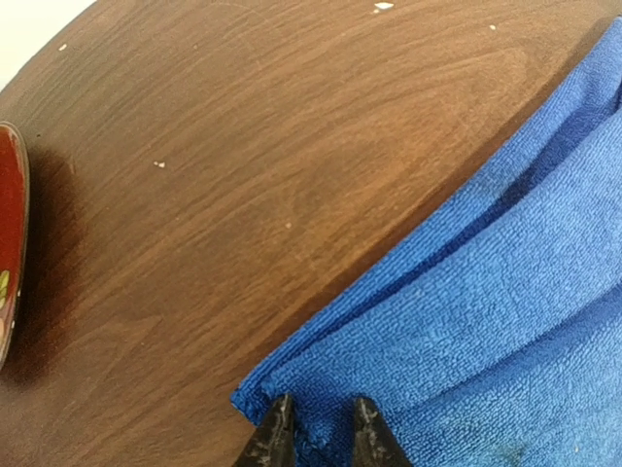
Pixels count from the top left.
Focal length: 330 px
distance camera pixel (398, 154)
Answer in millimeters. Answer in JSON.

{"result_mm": 112}

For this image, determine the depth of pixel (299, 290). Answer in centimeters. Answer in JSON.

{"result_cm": 10.7}

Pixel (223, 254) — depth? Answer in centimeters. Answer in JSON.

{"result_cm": 11.2}

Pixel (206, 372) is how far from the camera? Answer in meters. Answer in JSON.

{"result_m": 0.104}

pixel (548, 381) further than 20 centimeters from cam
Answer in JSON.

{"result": false}

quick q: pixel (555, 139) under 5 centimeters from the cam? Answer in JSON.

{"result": false}

